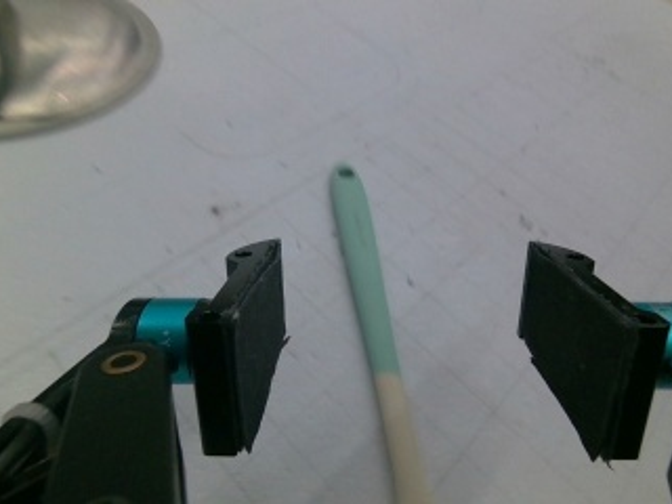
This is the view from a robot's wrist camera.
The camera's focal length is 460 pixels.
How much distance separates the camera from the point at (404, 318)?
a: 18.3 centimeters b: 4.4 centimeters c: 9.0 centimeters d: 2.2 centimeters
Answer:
a
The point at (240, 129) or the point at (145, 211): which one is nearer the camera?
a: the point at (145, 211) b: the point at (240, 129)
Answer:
a
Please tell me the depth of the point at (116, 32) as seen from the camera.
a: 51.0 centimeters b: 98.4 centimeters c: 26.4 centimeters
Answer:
c
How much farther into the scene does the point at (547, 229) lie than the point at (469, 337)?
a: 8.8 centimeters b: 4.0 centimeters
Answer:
b
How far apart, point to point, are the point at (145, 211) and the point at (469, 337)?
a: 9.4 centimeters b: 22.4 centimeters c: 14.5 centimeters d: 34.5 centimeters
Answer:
c
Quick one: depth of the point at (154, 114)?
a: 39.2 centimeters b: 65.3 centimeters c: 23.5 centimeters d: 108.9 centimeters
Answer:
c
